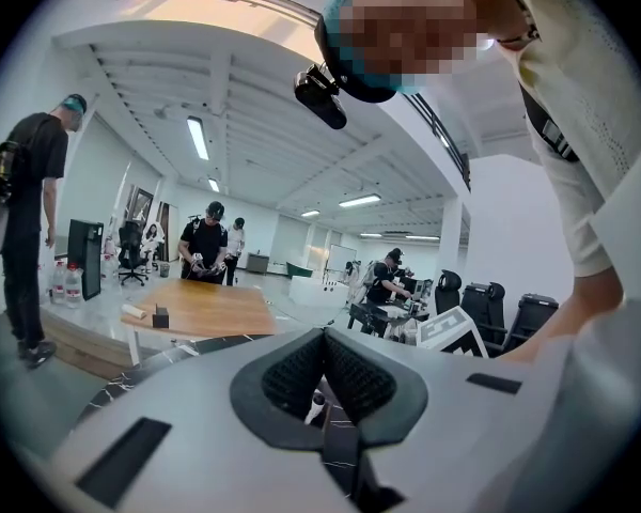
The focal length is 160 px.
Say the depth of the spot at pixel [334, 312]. About 413.7 centimetres.
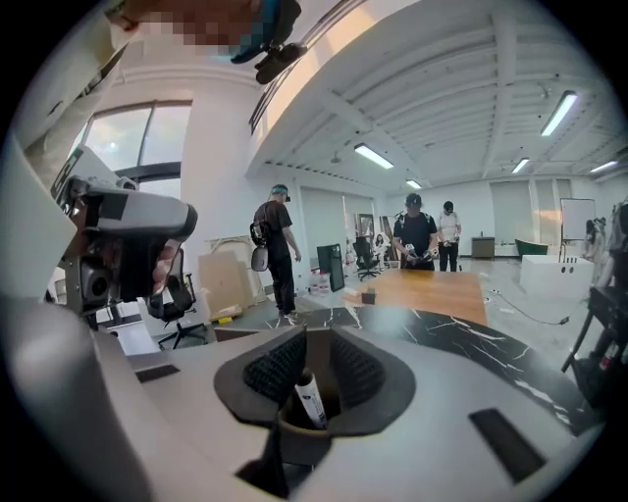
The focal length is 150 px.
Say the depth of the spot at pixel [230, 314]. About 202.8 centimetres.
